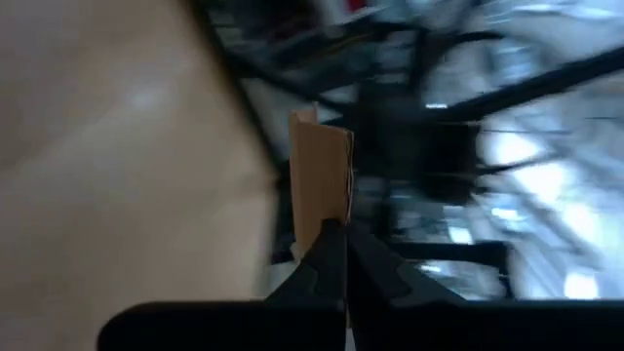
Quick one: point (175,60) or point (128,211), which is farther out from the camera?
point (175,60)

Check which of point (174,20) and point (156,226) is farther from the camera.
point (174,20)

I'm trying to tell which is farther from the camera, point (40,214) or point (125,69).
point (125,69)

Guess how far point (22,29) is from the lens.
~7.8 inches

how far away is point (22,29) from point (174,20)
~10.0 inches

